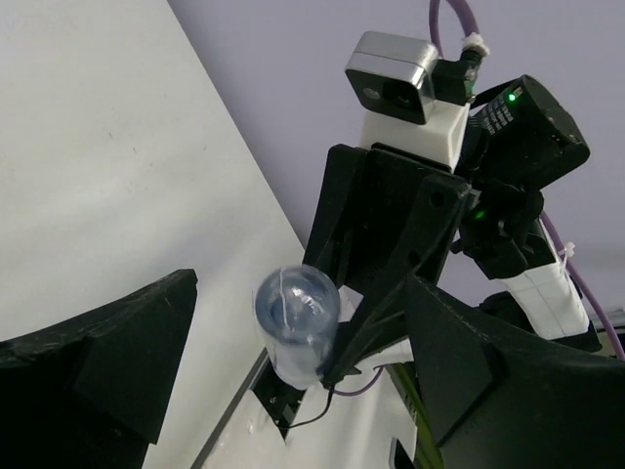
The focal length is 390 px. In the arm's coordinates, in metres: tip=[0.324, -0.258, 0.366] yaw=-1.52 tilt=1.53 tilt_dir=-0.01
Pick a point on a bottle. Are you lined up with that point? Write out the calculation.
Bottle: at (298, 302)
Spot straight below the gripper: (296, 280)
Error right in the image ≈ -0.003 m
Error up in the image ≈ -0.010 m
Image right, in the arm's axes = (cos(yaw), sin(yaw)) = (cos(-1.52), sin(-1.52)) = (0.051, -0.999)
Image up, in the arm's axes = (-sin(yaw), cos(yaw)) = (0.999, 0.051)
Move = error right * image right + error up * image up = -0.003 * (0.051, -0.999) + (-0.010) * (0.999, 0.051) = (-0.010, 0.002) m
Target = tip + move = (0.324, -0.258) + (-0.010, 0.002) = (0.314, -0.256) m
Length of the move = sqrt((-0.010)^2 + 0.002^2) = 0.010 m
Lined up (within 0.02 m)? 0.010 < 0.02, so yes
